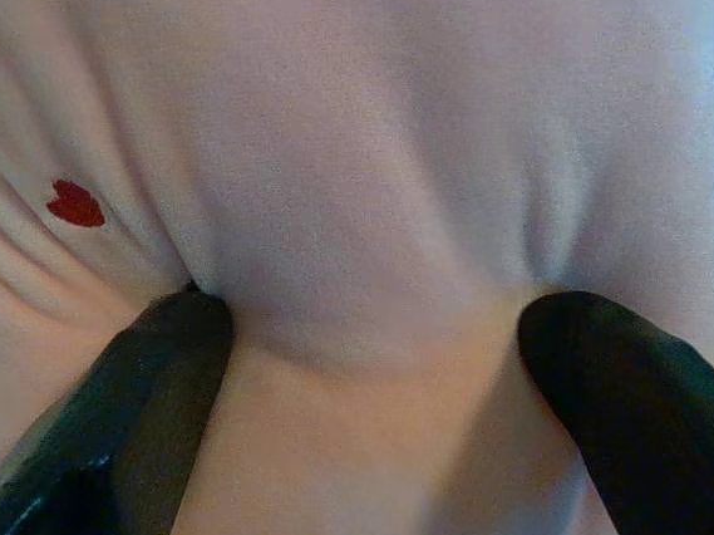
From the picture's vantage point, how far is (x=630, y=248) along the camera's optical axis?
0.09 metres

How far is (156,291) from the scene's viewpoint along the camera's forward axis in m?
0.09

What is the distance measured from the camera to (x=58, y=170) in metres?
0.08

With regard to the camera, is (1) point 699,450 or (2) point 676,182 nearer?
(1) point 699,450

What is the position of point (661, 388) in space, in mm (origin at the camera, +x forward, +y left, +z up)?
(69, -41, -16)

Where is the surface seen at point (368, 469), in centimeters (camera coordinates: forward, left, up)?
(9.3, -0.2, -3.7)

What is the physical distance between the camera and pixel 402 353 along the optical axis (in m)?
0.09

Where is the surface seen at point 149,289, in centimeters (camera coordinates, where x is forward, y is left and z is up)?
(9.2, 3.8, -0.4)

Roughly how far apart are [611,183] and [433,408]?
4.9 centimetres

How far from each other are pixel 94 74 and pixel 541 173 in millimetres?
67

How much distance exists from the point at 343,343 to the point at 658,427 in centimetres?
4.8

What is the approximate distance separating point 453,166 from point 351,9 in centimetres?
2.6

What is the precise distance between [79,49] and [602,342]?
88mm

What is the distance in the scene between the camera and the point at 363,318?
8.7 centimetres

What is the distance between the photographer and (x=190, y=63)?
2.74 inches

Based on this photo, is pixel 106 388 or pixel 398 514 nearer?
pixel 106 388

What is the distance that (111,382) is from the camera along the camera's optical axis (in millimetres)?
65

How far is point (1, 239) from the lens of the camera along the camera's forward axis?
0.287 ft

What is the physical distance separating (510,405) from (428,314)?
0.02m

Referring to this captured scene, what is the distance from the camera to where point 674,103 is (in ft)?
0.25
